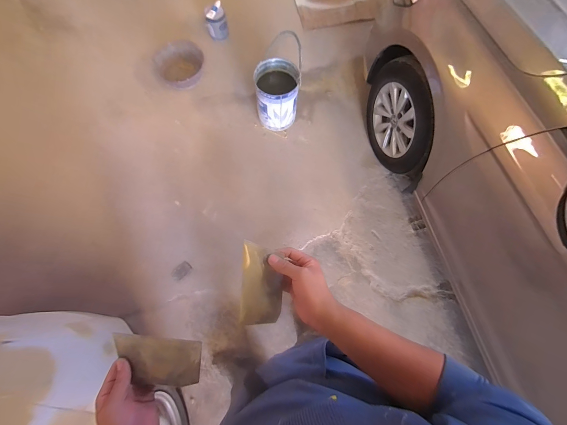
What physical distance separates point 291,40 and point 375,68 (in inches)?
20.68

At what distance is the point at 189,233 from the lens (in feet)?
5.204

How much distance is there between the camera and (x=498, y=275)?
1.165 meters

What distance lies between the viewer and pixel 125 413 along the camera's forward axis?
36.7 cm

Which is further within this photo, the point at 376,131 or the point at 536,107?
the point at 376,131

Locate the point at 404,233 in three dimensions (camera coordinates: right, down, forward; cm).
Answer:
(76.0, 13.3, 160.5)

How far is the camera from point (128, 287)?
155.2cm

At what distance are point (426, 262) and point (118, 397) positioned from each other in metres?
1.636

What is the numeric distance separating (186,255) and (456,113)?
1549mm

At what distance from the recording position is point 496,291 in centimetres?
118.5

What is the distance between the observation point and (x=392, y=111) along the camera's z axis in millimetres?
1476

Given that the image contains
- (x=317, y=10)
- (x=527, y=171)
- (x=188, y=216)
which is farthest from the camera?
(x=317, y=10)

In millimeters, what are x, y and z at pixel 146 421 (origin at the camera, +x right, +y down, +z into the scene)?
(-209, 319, 390)

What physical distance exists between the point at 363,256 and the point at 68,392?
144.6cm

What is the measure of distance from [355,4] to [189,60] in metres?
1.402

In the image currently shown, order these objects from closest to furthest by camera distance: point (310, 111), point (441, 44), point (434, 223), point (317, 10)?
point (441, 44), point (434, 223), point (310, 111), point (317, 10)

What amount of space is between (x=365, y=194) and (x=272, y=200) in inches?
24.41

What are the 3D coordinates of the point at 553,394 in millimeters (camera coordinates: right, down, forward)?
(1002, 678, 947)

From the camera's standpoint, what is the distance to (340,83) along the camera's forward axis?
6.198 ft

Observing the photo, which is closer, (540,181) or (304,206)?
(540,181)

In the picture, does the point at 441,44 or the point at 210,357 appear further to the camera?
the point at 210,357

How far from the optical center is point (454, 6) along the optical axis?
3.785 ft

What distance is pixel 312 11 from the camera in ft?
6.683
